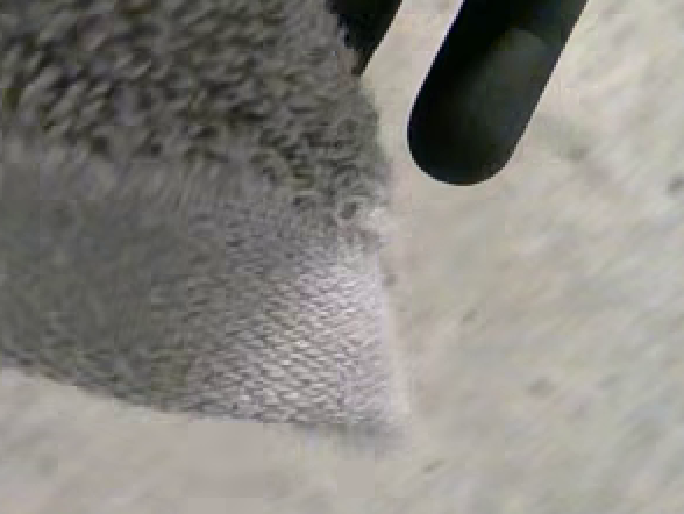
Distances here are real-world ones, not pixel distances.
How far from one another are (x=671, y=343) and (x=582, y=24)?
8.09 inches

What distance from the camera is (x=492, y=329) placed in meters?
0.584

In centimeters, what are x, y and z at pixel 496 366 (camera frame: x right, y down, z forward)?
(8.9, 6.4, 58.1)

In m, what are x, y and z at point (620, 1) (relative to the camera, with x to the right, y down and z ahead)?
(0.179, -0.168, 0.620)

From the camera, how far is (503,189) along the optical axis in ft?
1.956

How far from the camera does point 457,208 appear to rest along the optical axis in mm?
592

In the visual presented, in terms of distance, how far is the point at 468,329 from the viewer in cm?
58.2

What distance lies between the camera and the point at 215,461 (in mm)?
558

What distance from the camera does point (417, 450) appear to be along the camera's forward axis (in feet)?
1.870

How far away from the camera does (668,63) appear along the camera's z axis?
0.616 meters

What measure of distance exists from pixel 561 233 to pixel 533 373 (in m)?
0.087

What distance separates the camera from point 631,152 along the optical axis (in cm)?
60.6

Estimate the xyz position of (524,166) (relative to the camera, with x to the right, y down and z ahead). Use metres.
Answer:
(0.112, -0.058, 0.599)

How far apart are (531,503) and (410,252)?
0.159 meters

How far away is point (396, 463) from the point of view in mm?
568
